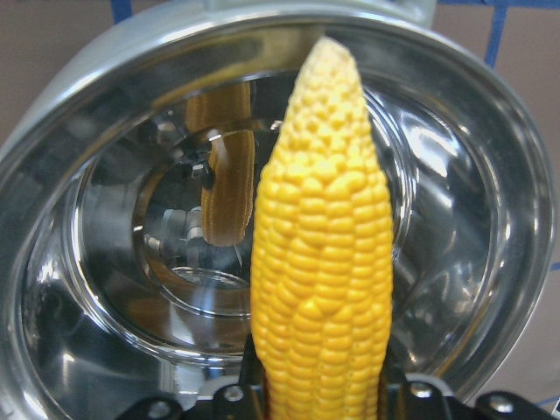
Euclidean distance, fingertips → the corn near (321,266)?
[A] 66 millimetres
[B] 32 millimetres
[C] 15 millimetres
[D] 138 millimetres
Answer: A
